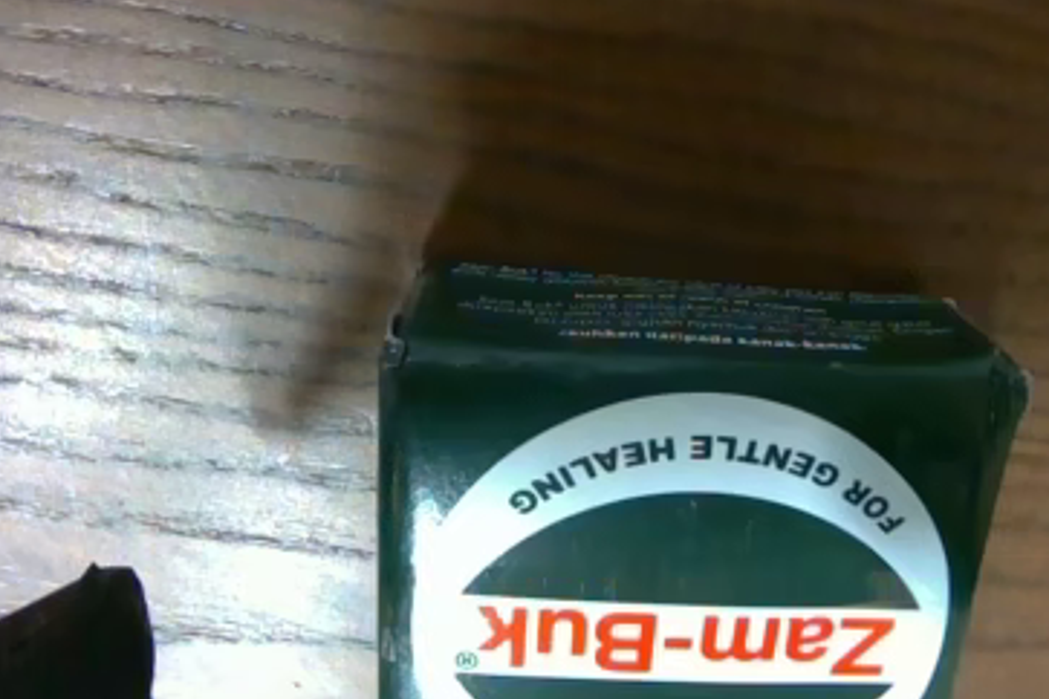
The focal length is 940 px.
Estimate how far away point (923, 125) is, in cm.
10.8
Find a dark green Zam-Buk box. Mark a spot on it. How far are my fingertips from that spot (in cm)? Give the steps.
Where the fingertips would meet: at (608, 652), depth: about 9.5 cm
Dark green Zam-Buk box: at (692, 457), depth: about 8.9 cm
Forward = object depth - fingertip depth = 8.9 - 9.5 = -0.6 cm
Right of the fingertips: about 0.8 cm
Down from the fingertips: about -2.1 cm
Distance = sqrt(forward^2 + right^2 + down^2) = sqrt((-0.6)^2 + 0.8^2 + (-2.1)^2) = 2.3 cm
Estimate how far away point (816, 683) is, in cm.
9.9
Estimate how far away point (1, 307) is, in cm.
11.0
